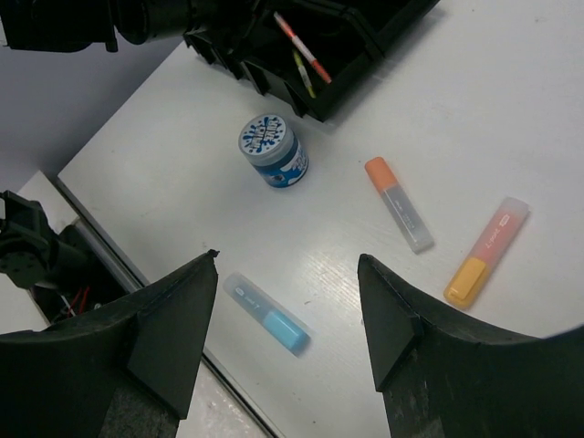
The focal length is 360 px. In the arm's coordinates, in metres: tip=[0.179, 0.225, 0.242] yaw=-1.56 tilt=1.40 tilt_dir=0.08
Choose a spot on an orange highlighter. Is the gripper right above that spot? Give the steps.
Orange highlighter: at (487, 251)
Where the gripper would land: (385, 348)
Offset right in the image ≈ 0.105 m
Offset up in the image ≈ 0.077 m
Image right, in the arm's axes = (cos(yaw), sin(yaw)) = (cos(-1.56), sin(-1.56)) = (0.011, -1.000)
Image up, in the arm's axes = (-sin(yaw), cos(yaw)) = (1.000, 0.011)
Move = offset right × image right + offset up × image up = 0.105 × (0.011, -1.000) + 0.077 × (1.000, 0.011) = (0.078, -0.104) m
New position = tip + move = (0.179, 0.225) + (0.078, -0.104) = (0.257, 0.121) m
Distance to move = √(0.078² + (-0.104)²) = 0.130 m
Lined up (within 0.02 m)? 0.130 ≥ 0.02, so no
